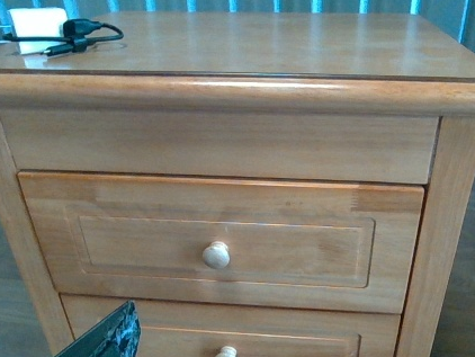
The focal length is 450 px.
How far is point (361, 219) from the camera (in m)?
0.41
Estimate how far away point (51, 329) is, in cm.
52.7
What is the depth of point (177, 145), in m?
0.39
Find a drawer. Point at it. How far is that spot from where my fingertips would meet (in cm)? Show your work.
Where the fingertips would meet: at (313, 312), depth ≈ 10.0 cm
Drawer: at (320, 246), depth ≈ 42.6 cm
Forward = object depth − fingertip depth = 42.6 − 10.0 = 32.6 cm
Right of the fingertips ≈ 3.2 cm
Down from the fingertips ≈ 1.0 cm
Distance = √(forward² + right² + down²) = √(32.6² + 3.2² + 1.0²) = 32.8 cm
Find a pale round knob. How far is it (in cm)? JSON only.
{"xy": [215, 256], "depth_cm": 42.3}
